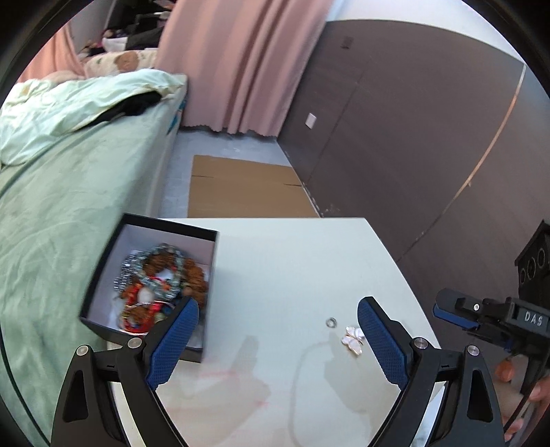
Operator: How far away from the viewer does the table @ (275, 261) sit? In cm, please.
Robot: 27.2 cm
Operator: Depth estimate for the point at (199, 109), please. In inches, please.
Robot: 48.4 in
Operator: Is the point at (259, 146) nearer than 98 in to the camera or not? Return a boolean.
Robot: true
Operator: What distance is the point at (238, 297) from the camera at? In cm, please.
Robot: 22.2 cm
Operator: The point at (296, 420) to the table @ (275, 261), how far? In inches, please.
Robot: 7.6 in
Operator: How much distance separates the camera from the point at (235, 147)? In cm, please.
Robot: 139.1 cm
